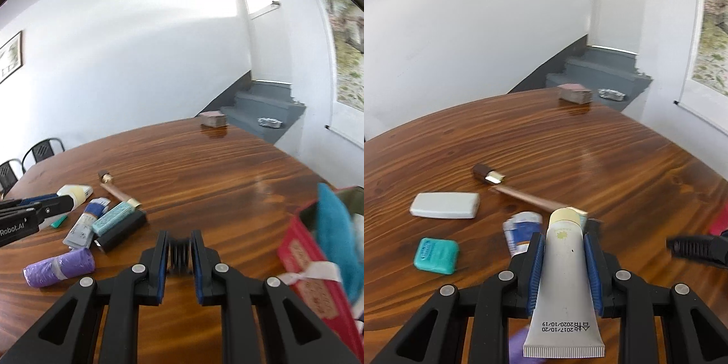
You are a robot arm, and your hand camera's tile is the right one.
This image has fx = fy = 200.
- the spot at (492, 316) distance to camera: 5.6 cm
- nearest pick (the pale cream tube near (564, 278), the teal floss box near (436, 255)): the pale cream tube
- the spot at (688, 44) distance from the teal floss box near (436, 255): 155.5 cm
